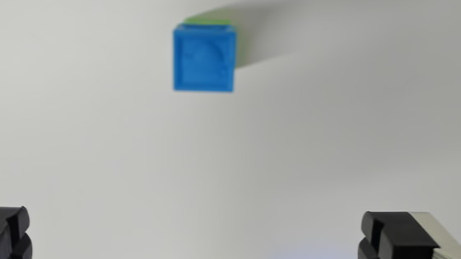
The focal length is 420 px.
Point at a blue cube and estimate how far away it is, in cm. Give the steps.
Location: (203, 47)
Opposite edges: (174, 56), (234, 58)
Apparent size = sqrt((234 - 174)**2 + (58 - 56)**2) = 60 px
True size ~ 5.2 cm
Depth = focal length * true size / apparent size = 420 * 5.2 / 60 = 36.4 cm
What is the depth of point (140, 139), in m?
0.490
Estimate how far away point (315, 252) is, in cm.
53.1
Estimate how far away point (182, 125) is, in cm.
48.5
